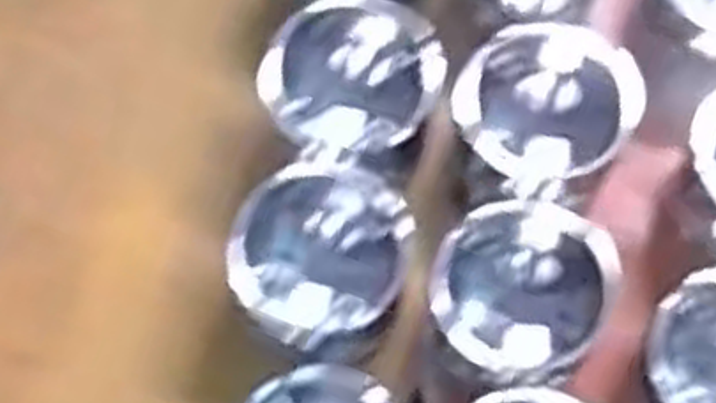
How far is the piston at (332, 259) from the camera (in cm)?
72.4
